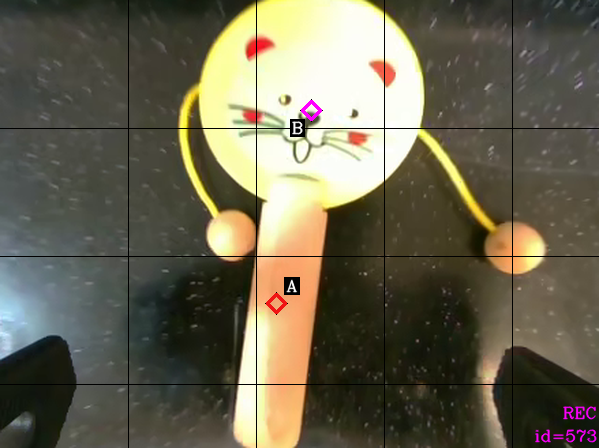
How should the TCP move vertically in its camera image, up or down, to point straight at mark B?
up
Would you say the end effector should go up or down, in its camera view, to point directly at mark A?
up
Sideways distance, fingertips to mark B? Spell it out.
five millimetres to the right
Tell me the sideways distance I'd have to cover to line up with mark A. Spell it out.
two millimetres to the left
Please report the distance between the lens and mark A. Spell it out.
ninety-five millimetres
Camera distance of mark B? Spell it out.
ninety-six millimetres
